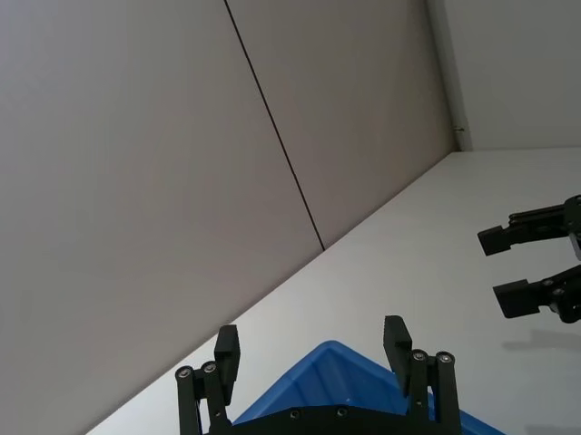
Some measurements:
> The surface at (174,85) closer than 890 millimetres to the lens? True or false?
True.
> Need the camera-distance difference: the surface at (358,128) minus the surface at (453,297). Answer in millimeters.
224 millimetres.
> From this vantage point, how far off is the surface at (386,308)? Answer in millimeters.
444 millimetres.
> Checking: how far is the surface at (551,228) from my camera right now? Answer in millimeters.
255 millimetres.
> Looking at this photo, what's the depth of the surface at (5,133)? Answer in millimeters.
368 millimetres.
> How far does the camera sit from the surface at (44,208)? Answer in millimeters.
392 millimetres.
